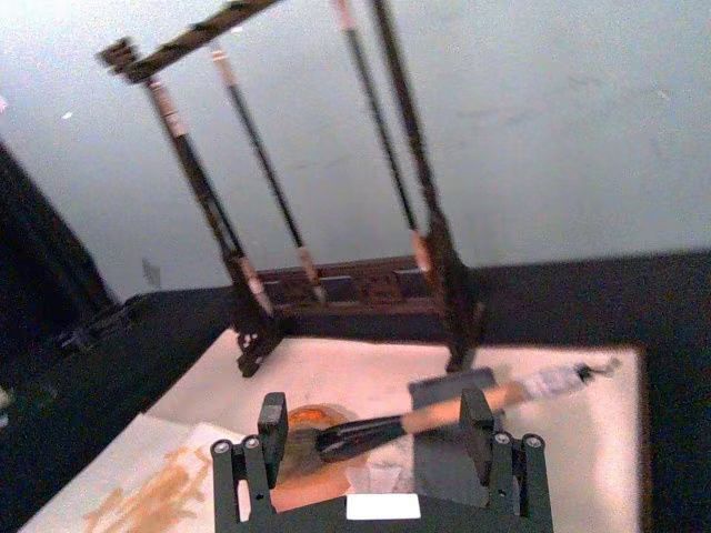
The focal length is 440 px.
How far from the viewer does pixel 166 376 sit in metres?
0.586

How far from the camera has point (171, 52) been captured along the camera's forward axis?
1.257ft

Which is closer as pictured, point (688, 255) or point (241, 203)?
point (688, 255)

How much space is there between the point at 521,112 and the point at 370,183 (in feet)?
0.649

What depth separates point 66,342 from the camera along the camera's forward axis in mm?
429

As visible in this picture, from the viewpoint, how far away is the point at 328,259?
2.176ft

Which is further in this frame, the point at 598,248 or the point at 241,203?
the point at 241,203

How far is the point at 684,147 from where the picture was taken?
389mm

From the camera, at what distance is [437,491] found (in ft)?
0.810

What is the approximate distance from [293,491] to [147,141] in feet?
1.994

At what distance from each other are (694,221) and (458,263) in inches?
9.51

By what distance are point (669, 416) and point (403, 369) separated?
21.0cm

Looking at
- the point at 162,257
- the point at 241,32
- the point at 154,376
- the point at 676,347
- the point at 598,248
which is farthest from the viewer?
the point at 162,257

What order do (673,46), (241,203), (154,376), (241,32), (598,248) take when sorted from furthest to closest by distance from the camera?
(241,203)
(154,376)
(241,32)
(598,248)
(673,46)

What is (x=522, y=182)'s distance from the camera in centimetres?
47.1

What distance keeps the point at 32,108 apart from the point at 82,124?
0.425 ft

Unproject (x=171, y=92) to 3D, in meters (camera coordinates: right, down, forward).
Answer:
(-0.260, -0.251, 0.624)

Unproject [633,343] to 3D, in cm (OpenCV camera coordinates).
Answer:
(22.1, 6.1, 34.2)

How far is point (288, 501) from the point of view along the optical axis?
1.020 ft

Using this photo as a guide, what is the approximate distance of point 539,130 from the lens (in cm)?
43.7

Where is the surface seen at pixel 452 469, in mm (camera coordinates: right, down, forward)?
(58, 119, 255)

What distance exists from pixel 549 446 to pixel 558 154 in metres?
0.287

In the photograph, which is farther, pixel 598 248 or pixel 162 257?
pixel 162 257
